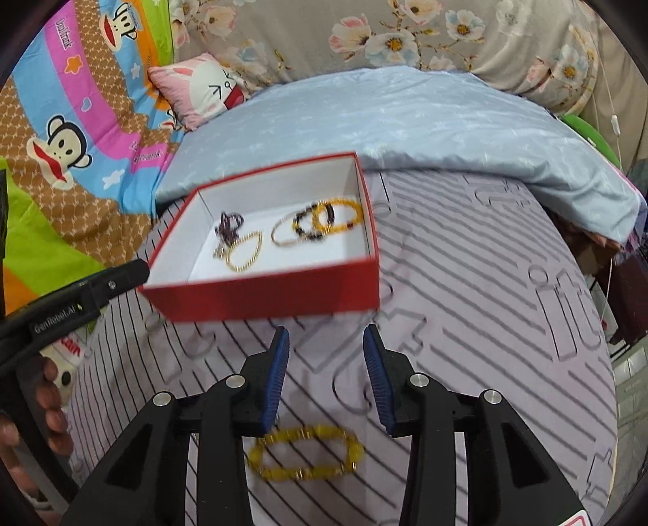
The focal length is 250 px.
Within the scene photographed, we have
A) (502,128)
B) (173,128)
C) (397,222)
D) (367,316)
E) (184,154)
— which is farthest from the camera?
(173,128)

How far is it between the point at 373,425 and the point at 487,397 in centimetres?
11.7

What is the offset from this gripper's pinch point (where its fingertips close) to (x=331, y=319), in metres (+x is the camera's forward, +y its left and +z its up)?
(0.087, -0.004, -0.005)

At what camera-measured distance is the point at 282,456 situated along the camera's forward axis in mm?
151

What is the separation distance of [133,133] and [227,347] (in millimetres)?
704

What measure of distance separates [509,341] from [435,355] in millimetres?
70

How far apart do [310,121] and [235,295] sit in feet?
1.491

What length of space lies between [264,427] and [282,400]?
13.3 centimetres

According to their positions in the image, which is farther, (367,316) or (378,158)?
(378,158)

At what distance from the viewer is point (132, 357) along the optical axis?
22.2cm

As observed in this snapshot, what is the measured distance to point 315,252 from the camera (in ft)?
0.890

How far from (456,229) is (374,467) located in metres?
0.250

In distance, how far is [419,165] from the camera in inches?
13.08

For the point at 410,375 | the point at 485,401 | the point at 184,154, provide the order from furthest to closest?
the point at 184,154 → the point at 410,375 → the point at 485,401

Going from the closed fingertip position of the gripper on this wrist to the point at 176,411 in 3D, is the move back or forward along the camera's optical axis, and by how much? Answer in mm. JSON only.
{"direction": "back", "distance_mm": 70}

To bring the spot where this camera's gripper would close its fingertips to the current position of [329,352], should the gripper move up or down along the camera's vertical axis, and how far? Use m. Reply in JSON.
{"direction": "down", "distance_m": 0.029}

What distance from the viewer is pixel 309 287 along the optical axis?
185 millimetres

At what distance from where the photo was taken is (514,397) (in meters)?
0.136

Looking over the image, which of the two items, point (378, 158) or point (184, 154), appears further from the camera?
point (184, 154)

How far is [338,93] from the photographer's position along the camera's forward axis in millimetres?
655

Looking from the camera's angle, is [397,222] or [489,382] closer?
[489,382]

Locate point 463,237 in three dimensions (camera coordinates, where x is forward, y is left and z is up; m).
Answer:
(0.247, -0.153, 0.039)

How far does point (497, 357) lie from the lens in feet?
0.527

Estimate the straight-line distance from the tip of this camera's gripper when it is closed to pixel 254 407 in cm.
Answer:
6.7

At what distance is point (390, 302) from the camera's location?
217mm

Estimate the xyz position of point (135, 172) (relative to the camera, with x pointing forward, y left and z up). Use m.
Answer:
(0.454, 0.472, 0.248)

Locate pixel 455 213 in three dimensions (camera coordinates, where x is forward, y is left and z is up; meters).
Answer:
(0.271, -0.159, 0.073)
